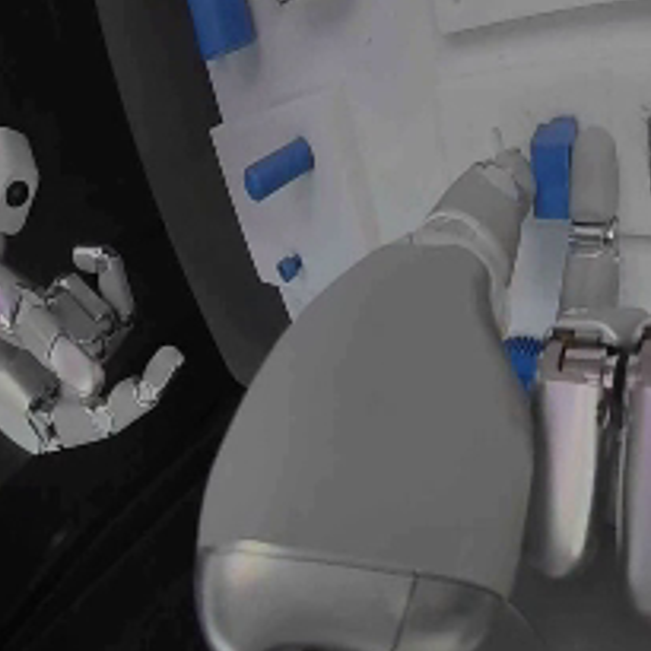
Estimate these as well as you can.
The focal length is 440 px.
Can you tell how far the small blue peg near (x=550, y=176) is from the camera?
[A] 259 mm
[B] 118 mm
B
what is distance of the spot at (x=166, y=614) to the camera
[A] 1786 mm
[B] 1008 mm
B
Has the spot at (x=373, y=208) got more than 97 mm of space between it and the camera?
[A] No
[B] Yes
B
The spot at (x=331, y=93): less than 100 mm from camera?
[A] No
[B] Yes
A
